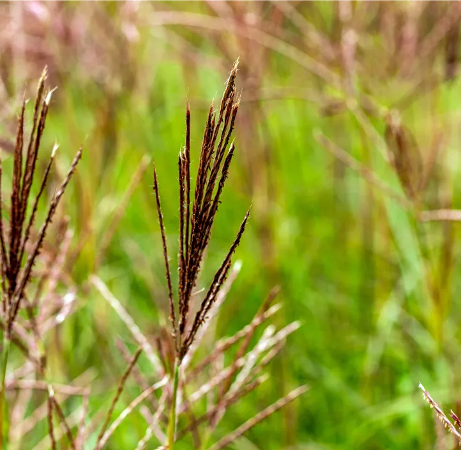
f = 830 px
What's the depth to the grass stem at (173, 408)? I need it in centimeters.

Approx. 48.3 centimeters

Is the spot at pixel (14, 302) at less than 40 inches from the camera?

Yes

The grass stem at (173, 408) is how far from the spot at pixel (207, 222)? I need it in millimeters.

Approx. 114 millimeters

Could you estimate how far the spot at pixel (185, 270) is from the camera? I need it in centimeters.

Approx. 46.0 centimeters

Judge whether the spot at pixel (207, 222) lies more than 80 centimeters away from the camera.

No

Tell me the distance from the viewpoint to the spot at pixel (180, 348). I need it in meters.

Approx. 0.486 meters

